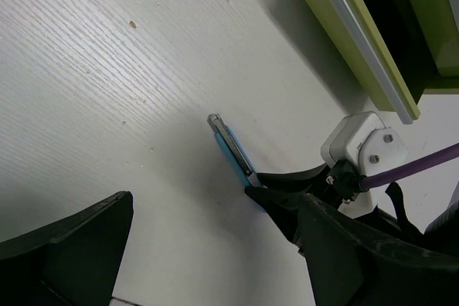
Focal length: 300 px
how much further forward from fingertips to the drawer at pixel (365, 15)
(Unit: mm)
218 millimetres.

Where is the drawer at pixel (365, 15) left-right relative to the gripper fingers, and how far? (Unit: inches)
Right: 5.5 inches.

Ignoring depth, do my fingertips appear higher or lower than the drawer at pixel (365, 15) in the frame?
Lower.

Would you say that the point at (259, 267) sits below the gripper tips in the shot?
Yes.

